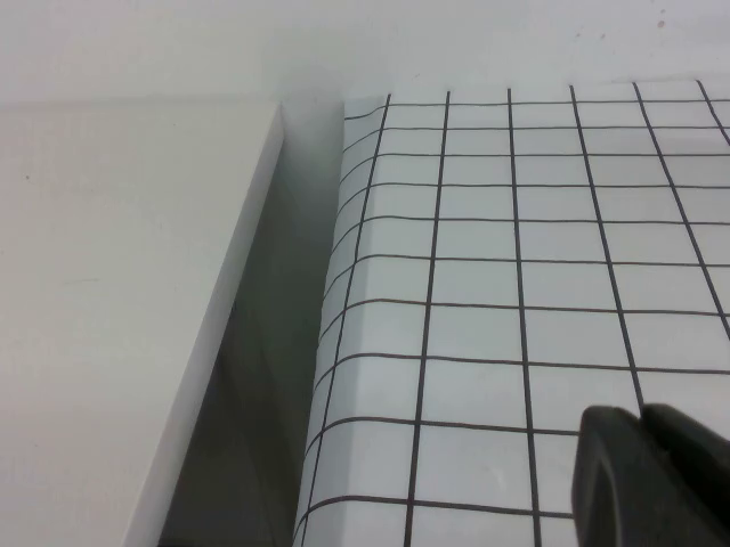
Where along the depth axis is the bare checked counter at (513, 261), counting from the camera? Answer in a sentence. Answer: The bare checked counter at (513, 261) lies at roughly 0.391 m from the camera.
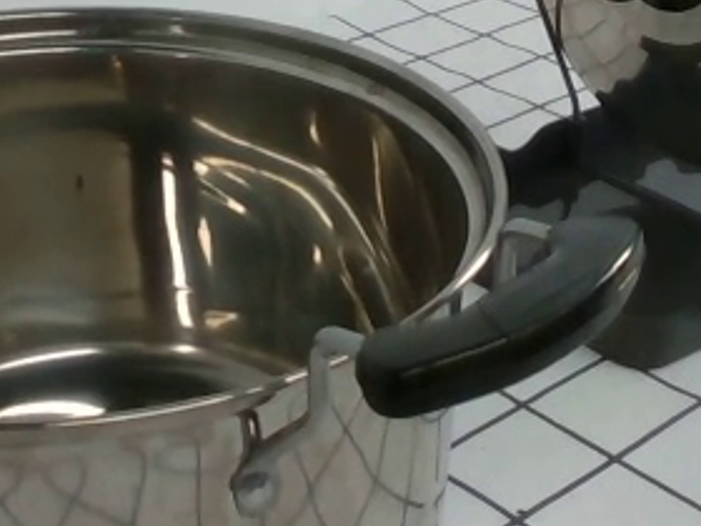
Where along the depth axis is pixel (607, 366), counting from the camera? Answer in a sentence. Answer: Pixel (607, 366) lies at roughly 0.562 m from the camera.
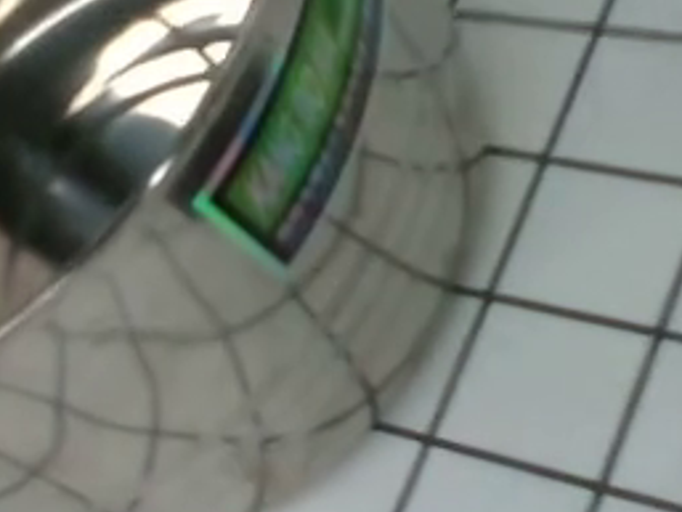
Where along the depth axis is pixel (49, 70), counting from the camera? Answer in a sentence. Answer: Pixel (49, 70) lies at roughly 0.486 m from the camera.
